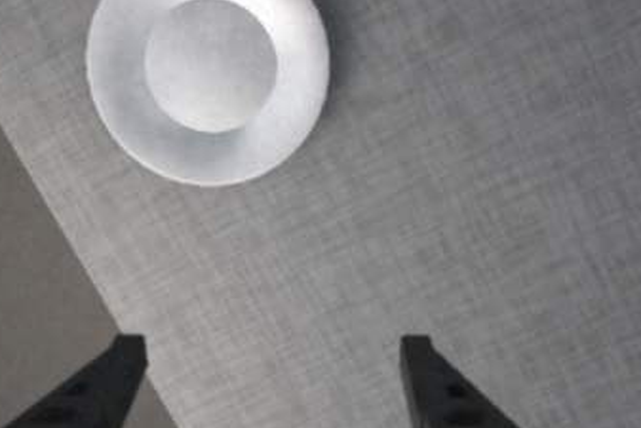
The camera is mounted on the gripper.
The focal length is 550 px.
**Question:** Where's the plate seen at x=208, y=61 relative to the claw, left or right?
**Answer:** left

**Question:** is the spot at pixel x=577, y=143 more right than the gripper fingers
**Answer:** yes

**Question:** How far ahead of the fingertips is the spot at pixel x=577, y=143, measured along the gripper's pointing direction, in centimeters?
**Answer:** 26.7

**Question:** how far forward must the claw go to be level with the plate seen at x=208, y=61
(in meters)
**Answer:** 0.282

